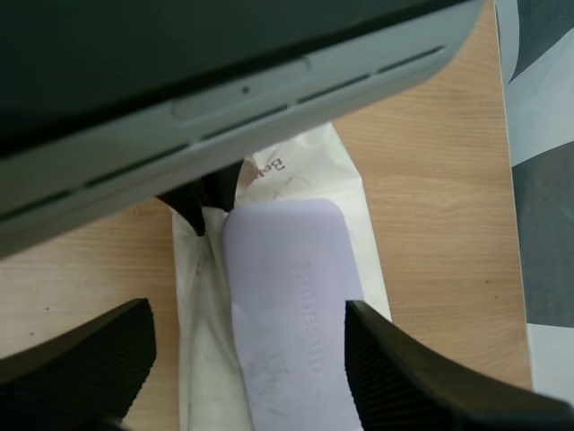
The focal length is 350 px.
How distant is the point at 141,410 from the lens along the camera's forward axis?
19.1 centimetres

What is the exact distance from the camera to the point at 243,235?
0.508 ft

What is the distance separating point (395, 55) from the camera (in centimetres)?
6.5

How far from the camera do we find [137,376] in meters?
0.105

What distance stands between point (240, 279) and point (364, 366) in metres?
0.073

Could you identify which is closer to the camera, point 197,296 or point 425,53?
point 425,53

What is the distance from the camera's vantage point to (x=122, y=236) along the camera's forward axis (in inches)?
7.90

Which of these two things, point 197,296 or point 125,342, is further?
point 197,296

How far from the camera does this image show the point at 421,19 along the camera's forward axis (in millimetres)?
60

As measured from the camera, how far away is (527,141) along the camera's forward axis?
330 millimetres

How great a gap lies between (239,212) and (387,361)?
0.097 m

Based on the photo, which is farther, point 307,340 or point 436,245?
point 436,245

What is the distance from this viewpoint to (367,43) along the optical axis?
0.058 meters

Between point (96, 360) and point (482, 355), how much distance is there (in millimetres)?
304

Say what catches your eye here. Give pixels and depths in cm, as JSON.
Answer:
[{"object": "lilac lid", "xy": [287, 324], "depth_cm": 15.4}]

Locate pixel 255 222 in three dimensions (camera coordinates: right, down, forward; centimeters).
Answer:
(-1.5, 0.1, 15.7)

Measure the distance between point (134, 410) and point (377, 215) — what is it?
0.204 m

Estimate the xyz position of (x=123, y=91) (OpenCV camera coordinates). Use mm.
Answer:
(-22, -17, 45)
